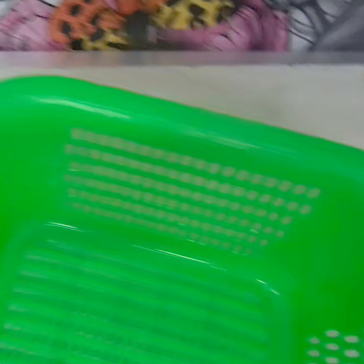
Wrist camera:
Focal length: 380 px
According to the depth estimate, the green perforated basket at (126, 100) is 19.5 centimetres from the camera.
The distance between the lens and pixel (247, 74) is 34.8 centimetres.
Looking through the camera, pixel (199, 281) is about 26.3 centimetres away.
